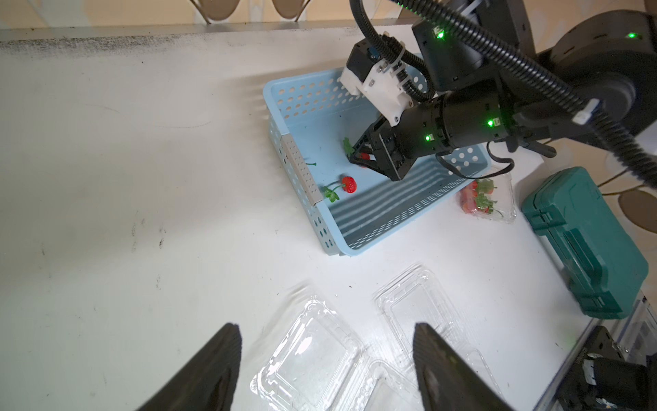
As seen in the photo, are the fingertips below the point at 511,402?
No.
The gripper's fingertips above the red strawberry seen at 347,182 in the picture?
No.
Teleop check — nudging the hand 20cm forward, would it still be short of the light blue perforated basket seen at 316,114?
Yes.
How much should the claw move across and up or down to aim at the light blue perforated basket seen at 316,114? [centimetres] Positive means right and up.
-1.9, 4.1
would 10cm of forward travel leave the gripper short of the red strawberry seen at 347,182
Yes.
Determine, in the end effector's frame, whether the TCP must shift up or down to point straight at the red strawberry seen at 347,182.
down
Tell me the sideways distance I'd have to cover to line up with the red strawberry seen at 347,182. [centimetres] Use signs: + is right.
3.0
